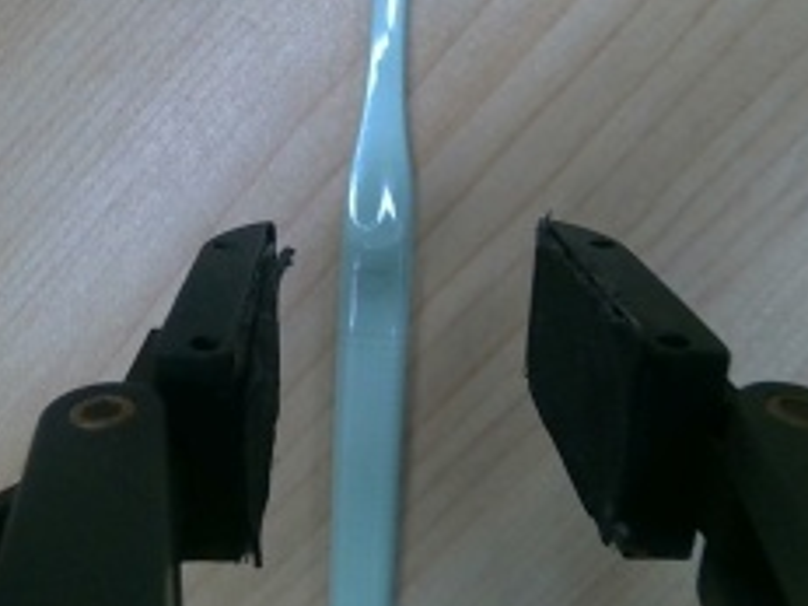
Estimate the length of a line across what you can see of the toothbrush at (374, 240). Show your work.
Actual size ≈ 1.2 cm
Edge pixels: (345, 239), (412, 243)
Apparent size = √((412 - 345)² + (243 - 239)²) = 67 px
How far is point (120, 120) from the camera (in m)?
0.14
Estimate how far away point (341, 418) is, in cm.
14.3
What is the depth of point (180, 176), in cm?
14.1
